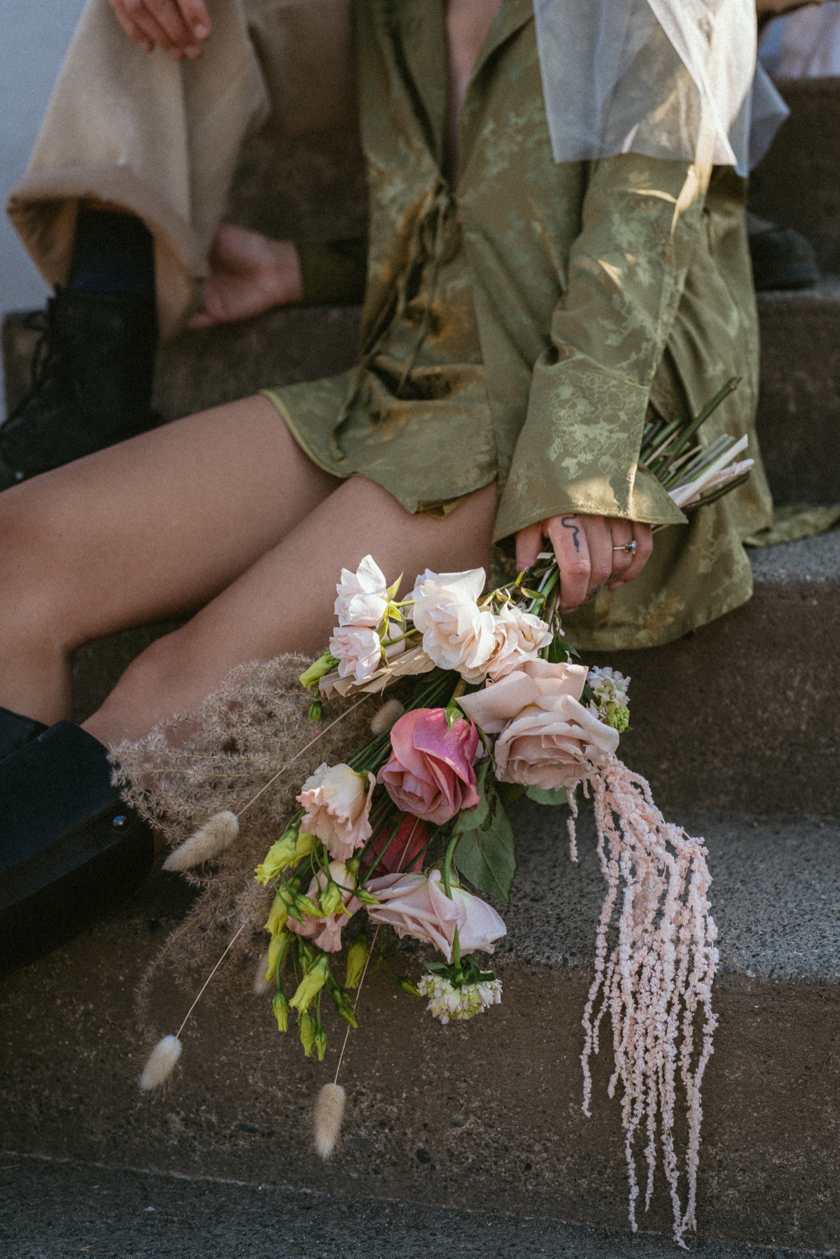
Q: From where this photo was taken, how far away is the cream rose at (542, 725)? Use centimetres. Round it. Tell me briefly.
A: About 83 centimetres.
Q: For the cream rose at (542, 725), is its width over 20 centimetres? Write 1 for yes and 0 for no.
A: 0
